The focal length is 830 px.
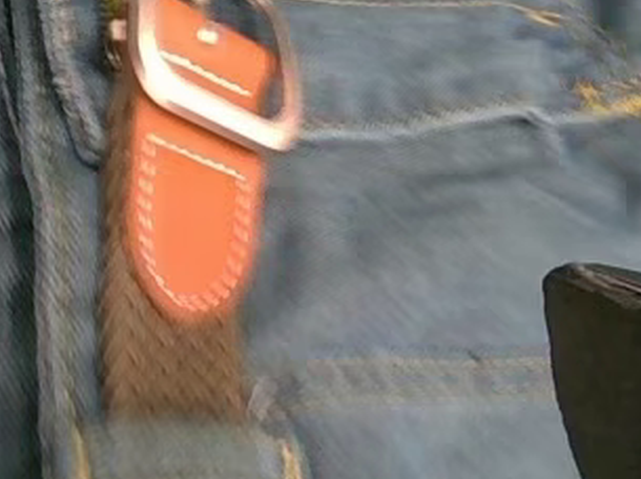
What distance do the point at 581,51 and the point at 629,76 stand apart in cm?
1.7

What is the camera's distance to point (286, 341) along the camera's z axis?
15.0 centimetres

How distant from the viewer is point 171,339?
0.412ft

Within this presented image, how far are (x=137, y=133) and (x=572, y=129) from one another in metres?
0.121

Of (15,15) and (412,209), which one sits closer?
(15,15)

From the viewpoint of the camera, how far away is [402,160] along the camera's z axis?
6.96 inches

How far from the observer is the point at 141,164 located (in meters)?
0.127

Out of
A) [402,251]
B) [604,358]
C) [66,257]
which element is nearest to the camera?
[604,358]

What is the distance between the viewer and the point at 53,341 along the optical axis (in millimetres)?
118

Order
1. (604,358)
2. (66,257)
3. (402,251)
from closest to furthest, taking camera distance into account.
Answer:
1. (604,358)
2. (66,257)
3. (402,251)

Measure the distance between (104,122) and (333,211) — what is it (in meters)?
0.051

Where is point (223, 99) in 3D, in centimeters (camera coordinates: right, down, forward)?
(-1.6, -2.3, 13.6)

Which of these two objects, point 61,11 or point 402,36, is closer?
point 61,11

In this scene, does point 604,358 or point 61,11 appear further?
point 61,11

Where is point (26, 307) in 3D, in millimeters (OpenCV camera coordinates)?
(-45, 10, 123)

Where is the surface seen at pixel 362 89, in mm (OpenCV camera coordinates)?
(8, -31, 174)

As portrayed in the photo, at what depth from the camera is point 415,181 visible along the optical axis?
6.99 inches

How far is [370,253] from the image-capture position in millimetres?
165

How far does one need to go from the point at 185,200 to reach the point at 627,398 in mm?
72

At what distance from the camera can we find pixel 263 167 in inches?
6.11

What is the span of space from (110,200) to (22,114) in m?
0.020

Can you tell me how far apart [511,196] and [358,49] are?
0.049 meters

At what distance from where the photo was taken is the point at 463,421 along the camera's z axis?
0.170 meters
